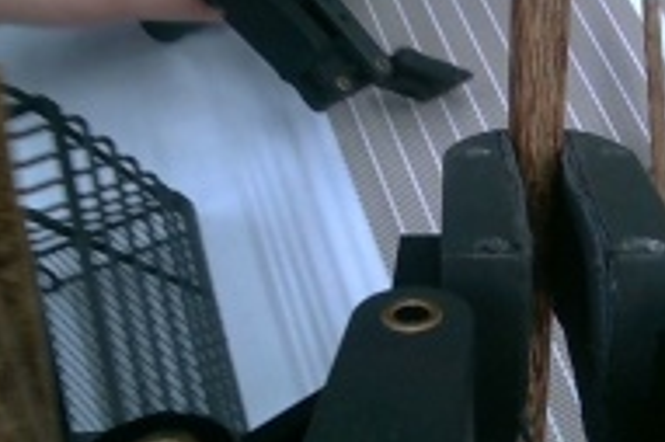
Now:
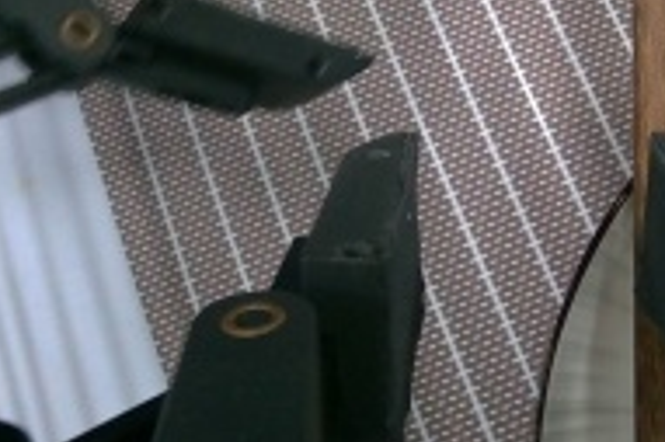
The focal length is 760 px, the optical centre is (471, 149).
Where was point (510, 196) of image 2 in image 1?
hidden
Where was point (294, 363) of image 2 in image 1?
on the gripper
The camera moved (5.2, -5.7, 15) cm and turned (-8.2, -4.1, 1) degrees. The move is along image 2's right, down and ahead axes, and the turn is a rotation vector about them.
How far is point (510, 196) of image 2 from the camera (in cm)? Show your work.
Same point in image 1: hidden, so can't triangulate
Depth ≈ 17.1 cm
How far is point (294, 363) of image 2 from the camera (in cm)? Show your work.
Same point in image 1: it moves with the camera, so can't triangulate
Depth ≈ 6.2 cm
